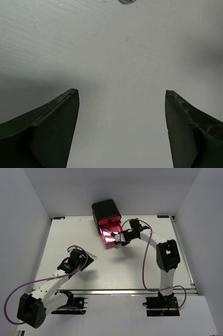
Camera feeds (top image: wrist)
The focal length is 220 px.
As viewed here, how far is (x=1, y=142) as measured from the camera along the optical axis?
0.217 ft

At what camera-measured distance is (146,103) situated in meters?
0.290

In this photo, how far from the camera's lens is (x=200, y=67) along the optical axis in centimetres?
32.2

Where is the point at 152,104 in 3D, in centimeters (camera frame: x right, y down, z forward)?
(5.7, 2.8, 29.7)

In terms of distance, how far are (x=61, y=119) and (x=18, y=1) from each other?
4.60 inches

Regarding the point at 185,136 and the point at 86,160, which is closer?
the point at 185,136

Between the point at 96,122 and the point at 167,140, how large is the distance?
0.137 m

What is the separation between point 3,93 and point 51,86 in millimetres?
41

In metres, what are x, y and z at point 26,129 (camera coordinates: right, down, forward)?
(-0.031, 0.017, 0.083)

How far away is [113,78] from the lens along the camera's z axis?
0.250m

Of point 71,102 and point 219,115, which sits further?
point 219,115

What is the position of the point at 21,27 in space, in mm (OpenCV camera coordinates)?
(-75, -48, 187)

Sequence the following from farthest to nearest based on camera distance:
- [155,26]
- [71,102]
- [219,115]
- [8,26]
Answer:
[219,115] → [155,26] → [8,26] → [71,102]

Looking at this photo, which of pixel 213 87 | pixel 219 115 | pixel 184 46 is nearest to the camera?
pixel 184 46

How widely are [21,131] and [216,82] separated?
1.142 ft

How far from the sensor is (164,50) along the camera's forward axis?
27.4cm

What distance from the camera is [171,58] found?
285mm

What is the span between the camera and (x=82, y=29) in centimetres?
21.3

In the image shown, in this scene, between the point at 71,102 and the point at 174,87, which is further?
the point at 174,87

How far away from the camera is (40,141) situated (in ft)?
0.301

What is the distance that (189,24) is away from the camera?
0.281 m

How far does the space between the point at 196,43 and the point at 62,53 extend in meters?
0.192

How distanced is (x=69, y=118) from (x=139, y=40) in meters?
0.149
